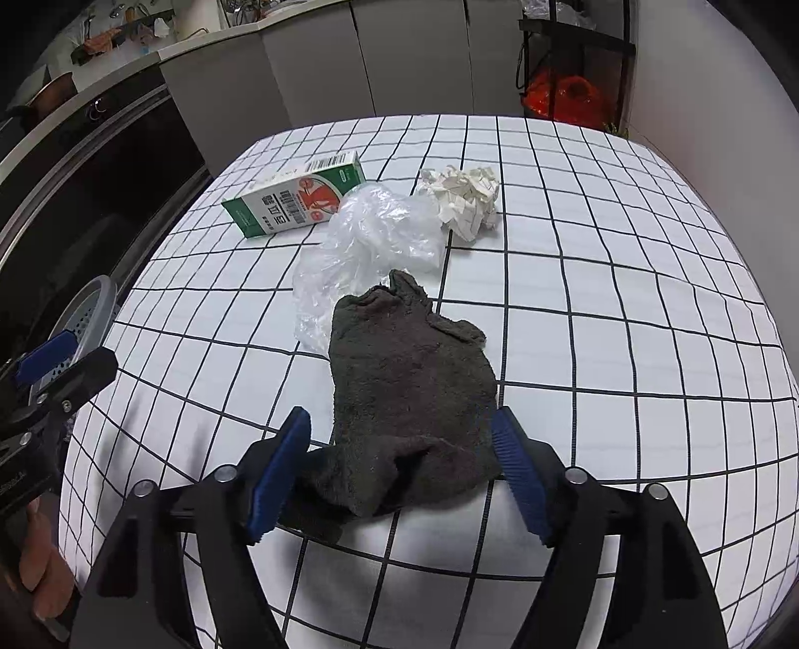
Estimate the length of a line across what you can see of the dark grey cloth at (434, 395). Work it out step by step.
Real span ≈ 7.4 cm
Edges: (333, 400), (497, 392)
Span in the image = √((497 − 333)² + (400 − 392)²) = 164 px
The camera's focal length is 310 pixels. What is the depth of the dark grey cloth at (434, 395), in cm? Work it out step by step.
Depth = focal length × real span / span in the image = 310 × 7.4 / 164 = 14.0 cm
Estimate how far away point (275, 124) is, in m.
0.868
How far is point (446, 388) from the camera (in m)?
0.132
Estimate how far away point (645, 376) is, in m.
0.132
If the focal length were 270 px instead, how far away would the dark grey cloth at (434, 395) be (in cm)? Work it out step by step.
Depth = focal length × real span / span in the image = 270 × 7.4 / 164 = 12.2 cm
